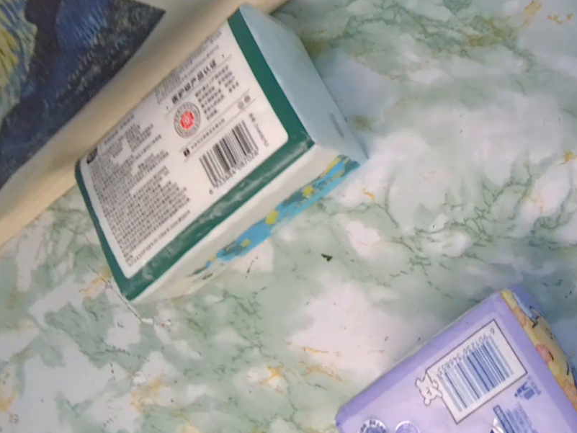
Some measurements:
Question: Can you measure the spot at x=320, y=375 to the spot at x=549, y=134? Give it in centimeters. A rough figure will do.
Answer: 19 cm

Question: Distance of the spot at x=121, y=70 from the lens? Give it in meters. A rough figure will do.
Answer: 0.31 m

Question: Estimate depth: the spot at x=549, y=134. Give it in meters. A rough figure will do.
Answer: 0.23 m

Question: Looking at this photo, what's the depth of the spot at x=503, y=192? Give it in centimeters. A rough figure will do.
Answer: 24 cm

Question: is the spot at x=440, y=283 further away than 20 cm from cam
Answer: Yes

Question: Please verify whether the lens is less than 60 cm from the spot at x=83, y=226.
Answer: Yes

